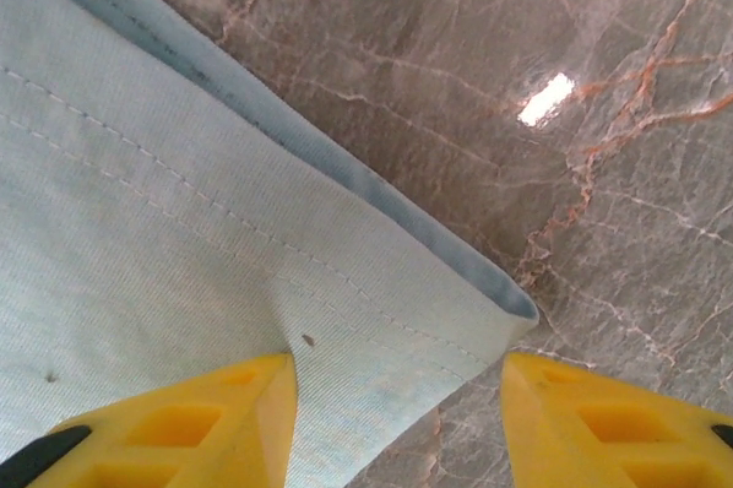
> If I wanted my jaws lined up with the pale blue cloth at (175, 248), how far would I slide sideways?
Left by 3.8cm
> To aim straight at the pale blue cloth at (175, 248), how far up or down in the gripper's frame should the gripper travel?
Up by 2.9cm
